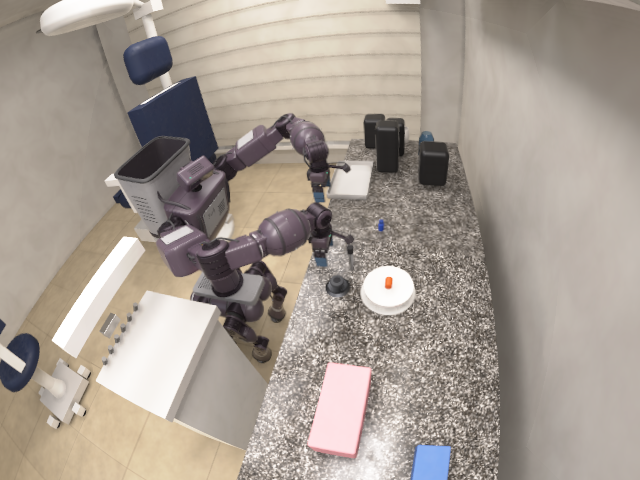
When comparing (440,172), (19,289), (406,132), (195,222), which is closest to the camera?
(195,222)

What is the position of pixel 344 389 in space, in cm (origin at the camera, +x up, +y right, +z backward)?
(-41.5, 6.8, -77.7)

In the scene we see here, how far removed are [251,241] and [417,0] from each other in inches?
100.29

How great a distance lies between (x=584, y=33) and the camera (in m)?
0.559

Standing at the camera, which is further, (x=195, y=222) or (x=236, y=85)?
(x=236, y=85)

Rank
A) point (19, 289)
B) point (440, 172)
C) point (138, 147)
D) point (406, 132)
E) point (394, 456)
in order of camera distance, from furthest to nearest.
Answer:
point (138, 147), point (19, 289), point (406, 132), point (440, 172), point (394, 456)

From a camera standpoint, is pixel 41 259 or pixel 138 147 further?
pixel 138 147

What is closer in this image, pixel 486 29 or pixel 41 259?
pixel 486 29

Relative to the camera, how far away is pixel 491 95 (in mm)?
1728

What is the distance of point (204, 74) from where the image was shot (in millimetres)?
3037

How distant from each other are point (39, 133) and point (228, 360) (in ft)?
12.280

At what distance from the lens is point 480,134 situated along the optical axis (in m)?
2.108

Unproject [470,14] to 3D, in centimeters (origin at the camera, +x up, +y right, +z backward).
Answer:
(196.1, 130.9, -191.8)

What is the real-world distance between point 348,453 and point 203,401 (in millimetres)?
682

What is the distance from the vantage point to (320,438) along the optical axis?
68.1 cm

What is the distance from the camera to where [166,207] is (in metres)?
1.117

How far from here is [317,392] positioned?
90.1 cm

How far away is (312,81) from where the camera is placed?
2.904 metres

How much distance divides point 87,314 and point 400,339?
3.322 ft

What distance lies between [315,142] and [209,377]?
0.998 meters

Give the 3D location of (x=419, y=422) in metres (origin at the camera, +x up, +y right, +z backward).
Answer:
(-0.553, 0.301, -0.777)

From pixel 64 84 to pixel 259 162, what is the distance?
3.018 metres

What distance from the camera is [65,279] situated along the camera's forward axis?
2.814 m
